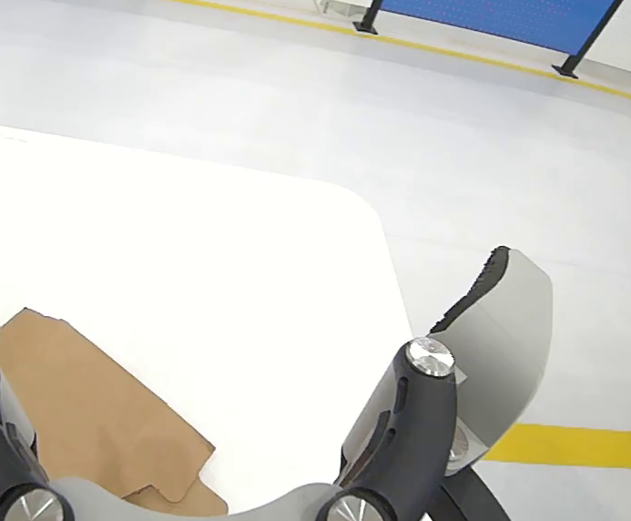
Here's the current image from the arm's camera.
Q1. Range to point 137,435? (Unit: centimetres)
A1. 24.5 centimetres, roughly.

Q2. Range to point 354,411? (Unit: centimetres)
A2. 30.4 centimetres, roughly.

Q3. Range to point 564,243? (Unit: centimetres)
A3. 202.0 centimetres, roughly.

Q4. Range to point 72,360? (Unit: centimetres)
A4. 25.7 centimetres, roughly.

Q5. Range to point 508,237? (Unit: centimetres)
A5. 190.5 centimetres, roughly.

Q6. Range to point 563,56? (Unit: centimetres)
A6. 329.6 centimetres, roughly.

